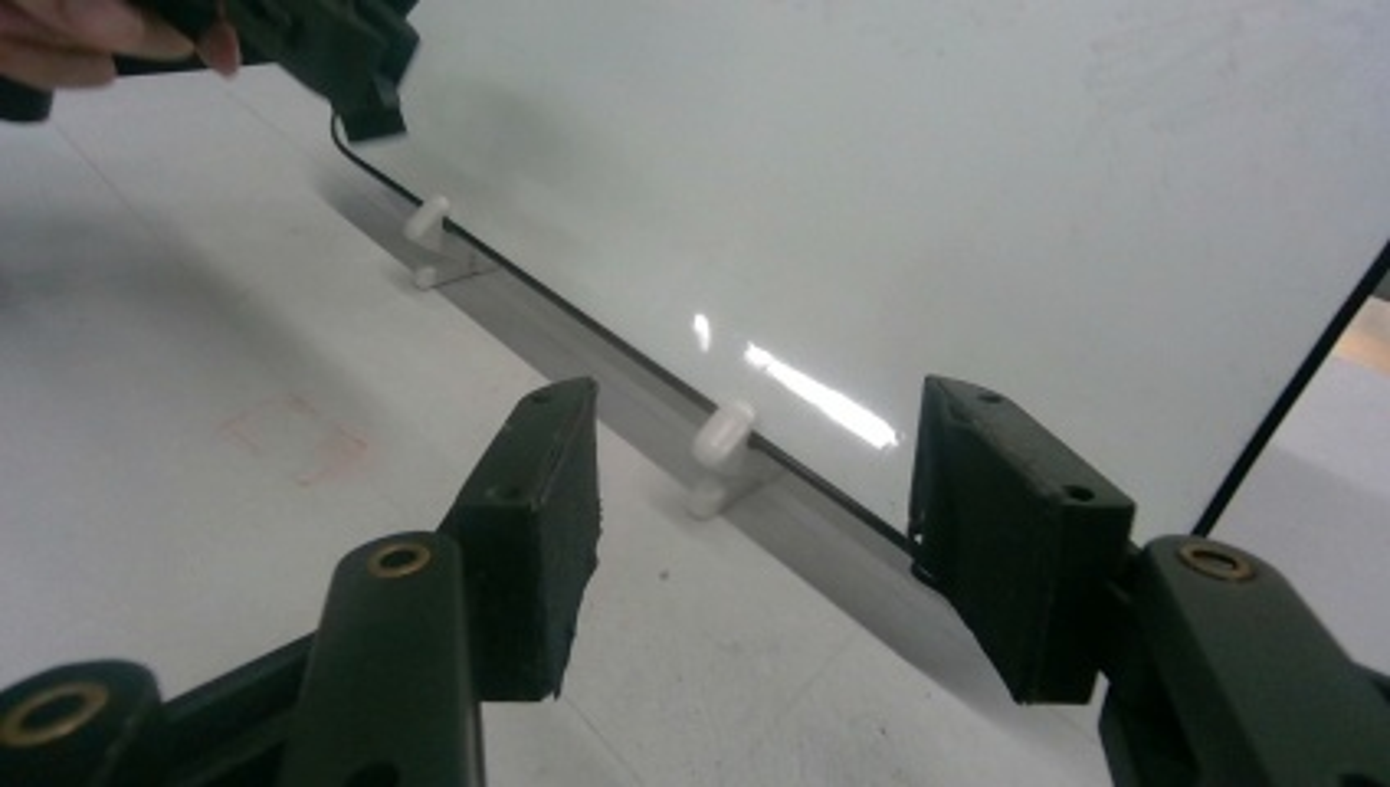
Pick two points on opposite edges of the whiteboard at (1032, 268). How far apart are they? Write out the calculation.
True size ~ 25.0 cm
Edge pixels: (526, 268), (1368, 268)
Size in the image = 1368 - 526 = 842 px
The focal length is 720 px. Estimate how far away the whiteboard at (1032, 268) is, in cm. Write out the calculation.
Depth = focal length * true size / size in the image = 720 * 25.0 / 842 = 21.4 cm
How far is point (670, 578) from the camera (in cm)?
21.1
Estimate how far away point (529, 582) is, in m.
0.07
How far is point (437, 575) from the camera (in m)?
0.06
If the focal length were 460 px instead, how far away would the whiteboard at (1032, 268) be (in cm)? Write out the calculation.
Depth = focal length * true size / size in the image = 460 * 25.0 / 842 = 13.7 cm
